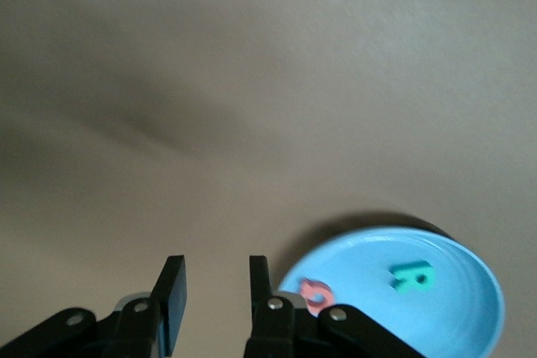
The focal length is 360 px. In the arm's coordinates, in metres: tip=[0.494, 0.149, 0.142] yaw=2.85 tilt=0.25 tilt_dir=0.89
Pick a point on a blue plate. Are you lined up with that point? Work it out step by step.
Blue plate: at (461, 326)
Where the gripper would land: (242, 155)
Offset right in the image ≈ 0.205 m
Offset up in the image ≈ -0.164 m
Image right, in the arm's axes = (cos(yaw), sin(yaw)) = (cos(2.85), sin(2.85)) = (-0.958, 0.287)
Image up, in the arm's axes = (-sin(yaw), cos(yaw)) = (-0.287, -0.958)
Move = offset right * image right + offset up * image up = 0.205 * (-0.958, 0.287) + (-0.164) * (-0.287, -0.958) = (-0.149, 0.216) m
New position = tip + move = (0.494, 0.149) + (-0.149, 0.216) = (0.345, 0.365) m
Distance to move = sqrt((-0.149)^2 + 0.216^2) = 0.262 m
Lined up (within 0.02 m)? 0.262 >= 0.02, so no
